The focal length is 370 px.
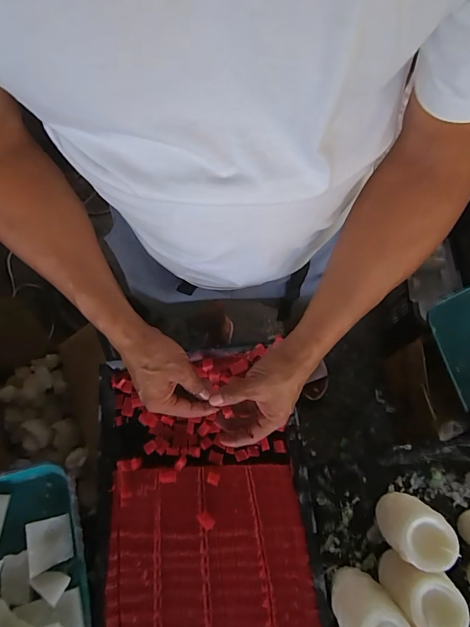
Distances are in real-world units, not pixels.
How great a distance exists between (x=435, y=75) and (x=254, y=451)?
48.5cm

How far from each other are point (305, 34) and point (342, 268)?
0.827 ft

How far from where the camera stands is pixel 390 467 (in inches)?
21.82

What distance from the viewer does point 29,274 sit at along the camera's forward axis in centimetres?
142.3

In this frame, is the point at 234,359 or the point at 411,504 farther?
the point at 234,359

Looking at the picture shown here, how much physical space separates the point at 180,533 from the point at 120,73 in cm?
53.4

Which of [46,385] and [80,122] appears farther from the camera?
[46,385]

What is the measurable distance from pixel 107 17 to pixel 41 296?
1.382 m

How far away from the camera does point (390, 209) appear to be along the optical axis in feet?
1.150

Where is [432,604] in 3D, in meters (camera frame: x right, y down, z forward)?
(0.216, 0.319, 0.408)

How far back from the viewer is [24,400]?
33.45 inches

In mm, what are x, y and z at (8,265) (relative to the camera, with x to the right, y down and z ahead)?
(-907, -191, 1469)

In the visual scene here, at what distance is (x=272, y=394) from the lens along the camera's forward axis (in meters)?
0.426

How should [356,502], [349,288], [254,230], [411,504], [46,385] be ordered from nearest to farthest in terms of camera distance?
[254,230] < [349,288] < [411,504] < [356,502] < [46,385]

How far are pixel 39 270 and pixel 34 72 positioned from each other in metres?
0.228

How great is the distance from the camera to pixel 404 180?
0.336 m

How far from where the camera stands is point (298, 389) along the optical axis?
438 millimetres

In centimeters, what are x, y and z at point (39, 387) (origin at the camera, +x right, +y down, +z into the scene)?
(-46.5, 17.6, 87.0)

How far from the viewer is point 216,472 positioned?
1.736 feet

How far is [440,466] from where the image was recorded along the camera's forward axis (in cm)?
54.8

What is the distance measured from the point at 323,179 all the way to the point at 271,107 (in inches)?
2.88

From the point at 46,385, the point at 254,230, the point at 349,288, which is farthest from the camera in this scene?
the point at 46,385

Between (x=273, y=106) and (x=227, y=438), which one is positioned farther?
(x=227, y=438)
